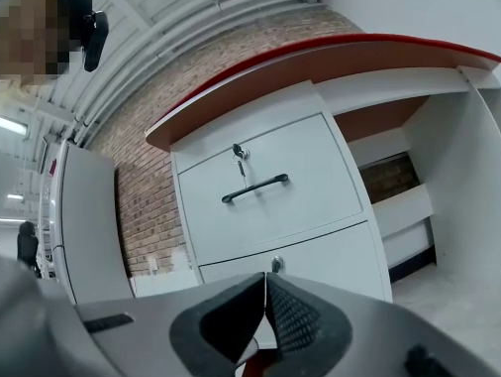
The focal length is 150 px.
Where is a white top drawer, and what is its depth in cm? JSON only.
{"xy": [318, 195], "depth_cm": 21.8}
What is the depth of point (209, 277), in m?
0.250
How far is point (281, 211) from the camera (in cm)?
23.0
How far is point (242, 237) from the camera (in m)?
0.242
